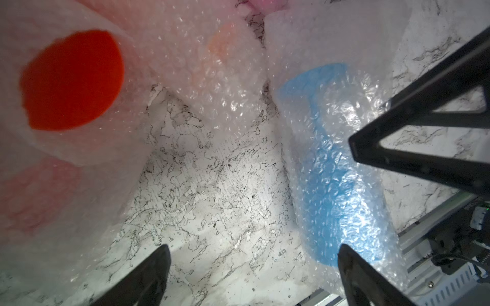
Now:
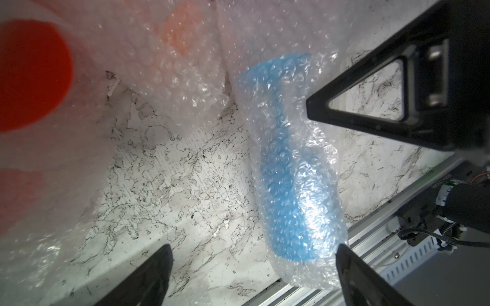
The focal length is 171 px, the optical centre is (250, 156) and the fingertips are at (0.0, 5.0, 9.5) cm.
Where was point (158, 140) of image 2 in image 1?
[188, 148]
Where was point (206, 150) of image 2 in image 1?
[231, 159]
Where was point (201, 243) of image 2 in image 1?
[221, 254]
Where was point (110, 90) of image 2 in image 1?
[150, 100]
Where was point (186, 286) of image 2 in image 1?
[203, 302]
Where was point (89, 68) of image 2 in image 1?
[137, 78]
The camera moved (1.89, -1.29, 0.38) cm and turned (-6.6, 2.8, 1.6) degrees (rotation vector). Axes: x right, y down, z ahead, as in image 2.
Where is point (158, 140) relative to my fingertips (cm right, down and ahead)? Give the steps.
In image 1: (188, 148)
Lens distortion: small
Without the rotation = (188, 148) rotated by (6.6, -2.8, -1.6) degrees = (177, 130)
Shift in x = 177 − 158 = 19 px
Pixels from centre = 177 − 250 = -73 px
Depth = (focal length × move right − pixels from centre × move ahead) ÷ shift = (171 × 1.89 − (-73) × 0.38) ÷ 19 = (323.19 − (-27.74)) ÷ 19 = 350.93 ÷ 19 = 18.5 cm
Right of the camera ≈ -9.9 cm
Down from the camera ≈ -1.5 cm
From the fingertips = (right, down, depth) − fingertips = (-9.9, -1.5, 18.5) − (0.0, 5.0, 9.5) = (-9.9, -6.5, 9.0) cm
Would the fingertips close on that exact spot? no
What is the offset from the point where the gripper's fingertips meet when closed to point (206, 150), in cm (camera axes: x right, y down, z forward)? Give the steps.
In image 1: (231, 159)
Lens distortion: small
Without the rotation = (231, 159) rotated by (6.6, -2.8, -1.6) degrees = (222, 140)
Shift in x = 222 − 206 = 16 px
Pixels from centre = 222 − 250 = -28 px
Depth = (focal length × move right − pixels from centre × move ahead) ÷ shift = (171 × 1.89 − (-28) × 0.38) ÷ 16 = (323.19 − (-10.64)) ÷ 16 = 333.83 ÷ 16 = 20.9 cm
Right of the camera = (x − centre x) × depth ÷ focal length = (206 − 250) × 20.9 ÷ 171 = -5.4 cm
Down from the camera = (y − centre y) × depth ÷ focal length = (150 − 156) × 20.9 ÷ 171 = -0.7 cm
From the fingertips = (right, down, depth) − fingertips = (-5.4, -0.7, 20.9) − (0.0, 5.0, 9.5) = (-5.4, -5.7, 11.4) cm
Would the fingertips close on that exact spot? no
